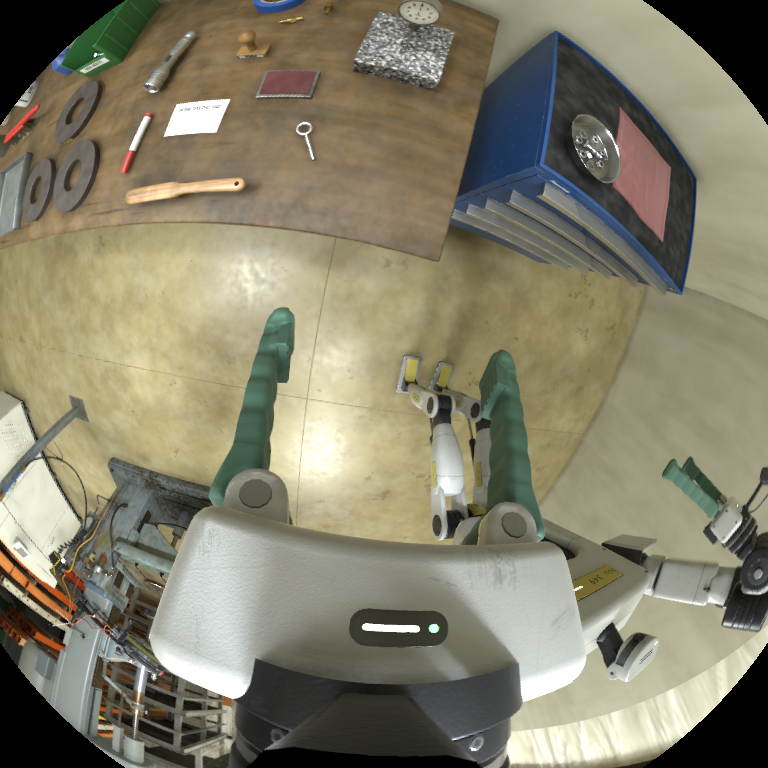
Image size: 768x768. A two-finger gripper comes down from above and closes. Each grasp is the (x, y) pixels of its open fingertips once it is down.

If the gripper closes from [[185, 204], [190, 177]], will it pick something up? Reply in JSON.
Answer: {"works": true}

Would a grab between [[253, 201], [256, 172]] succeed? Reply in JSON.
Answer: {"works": false, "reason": "slips"}

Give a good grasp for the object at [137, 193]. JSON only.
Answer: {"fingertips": [[183, 203], [187, 178]]}

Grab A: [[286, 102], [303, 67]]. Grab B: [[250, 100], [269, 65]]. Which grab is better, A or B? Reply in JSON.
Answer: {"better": "A", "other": "slips"}

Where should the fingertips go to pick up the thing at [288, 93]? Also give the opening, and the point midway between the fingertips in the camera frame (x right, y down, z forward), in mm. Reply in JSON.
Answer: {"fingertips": [[279, 101], [291, 67]], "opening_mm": 89, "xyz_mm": [-174, -529, 261]}

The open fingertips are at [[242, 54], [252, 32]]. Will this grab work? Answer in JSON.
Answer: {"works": true}

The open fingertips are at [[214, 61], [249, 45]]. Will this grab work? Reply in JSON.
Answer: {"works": false, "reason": "finger_hits_object"}

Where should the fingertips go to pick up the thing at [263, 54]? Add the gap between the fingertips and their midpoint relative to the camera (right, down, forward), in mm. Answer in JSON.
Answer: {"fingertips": [[236, 51], [260, 33]], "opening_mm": 57, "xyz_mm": [-238, -600, 167]}

